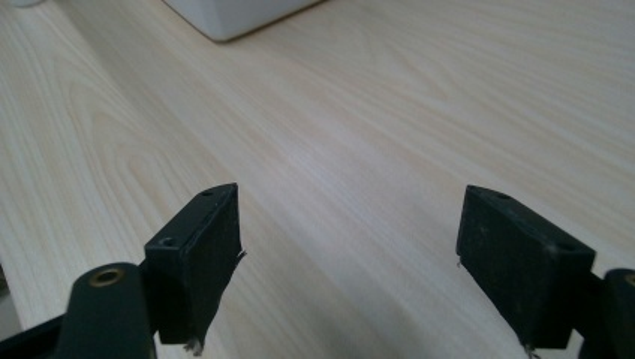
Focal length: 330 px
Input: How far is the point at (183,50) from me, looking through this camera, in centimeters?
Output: ~24.7 cm
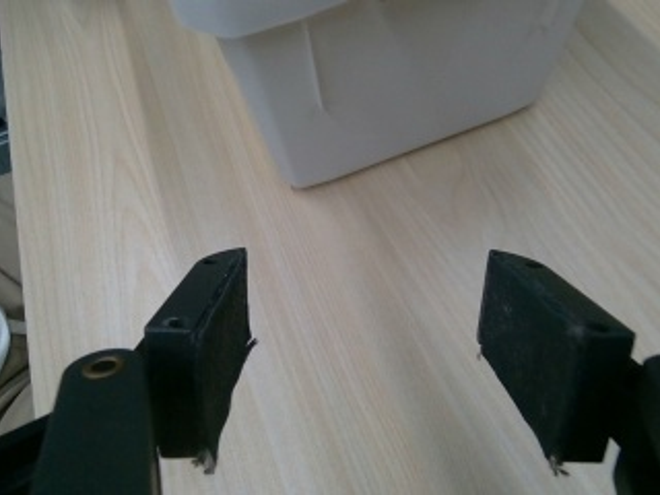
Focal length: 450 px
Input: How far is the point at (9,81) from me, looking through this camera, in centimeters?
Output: ~32.4 cm
